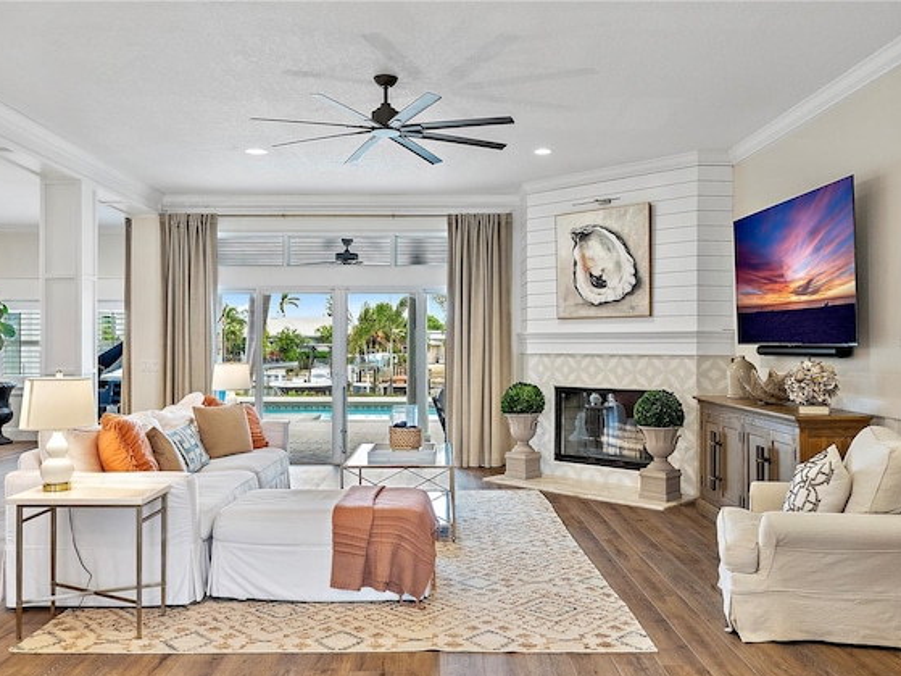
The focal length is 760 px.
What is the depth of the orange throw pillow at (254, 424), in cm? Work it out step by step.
Opposite edges: (250, 404), (260, 448)
Physical size ≈ 35.8 cm
Apparent size = √((260 − 250)² + (448 − 404)²) = 45 px
Depth = focal length × physical size ÷ apparent size = 760 × 35.8 ÷ 45 = 604.6 cm
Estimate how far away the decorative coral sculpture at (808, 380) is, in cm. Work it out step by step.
Opposite edges: (784, 383), (839, 383)
Physical size ≈ 31.6 cm
Apparent size = 839 − 784 = 55 px
Depth = focal length × physical size ÷ apparent size = 760 × 31.6 ÷ 55 = 436.7 cm
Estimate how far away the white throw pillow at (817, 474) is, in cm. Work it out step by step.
Opposite edges: (788, 483), (851, 483)
Physical size ≈ 28.2 cm
Apparent size = 851 − 788 = 63 px
Depth = focal length × physical size ÷ apparent size = 760 × 28.2 ÷ 63 = 340.2 cm
